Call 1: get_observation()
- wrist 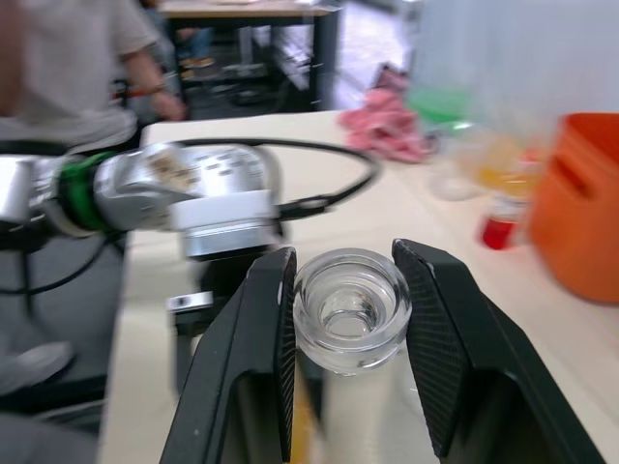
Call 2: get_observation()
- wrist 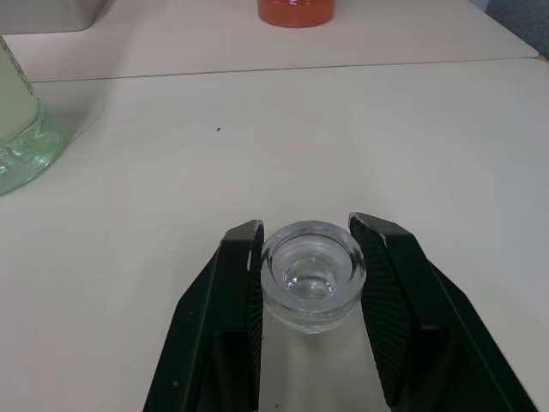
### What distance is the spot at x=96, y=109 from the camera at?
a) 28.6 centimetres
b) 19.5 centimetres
b

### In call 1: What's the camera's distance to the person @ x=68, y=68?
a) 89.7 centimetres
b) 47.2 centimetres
a

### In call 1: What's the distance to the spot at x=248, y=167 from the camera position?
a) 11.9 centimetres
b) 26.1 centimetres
b

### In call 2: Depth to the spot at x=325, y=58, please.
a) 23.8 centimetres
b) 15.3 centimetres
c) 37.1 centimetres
a

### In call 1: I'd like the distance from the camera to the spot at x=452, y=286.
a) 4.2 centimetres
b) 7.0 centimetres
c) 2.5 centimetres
b

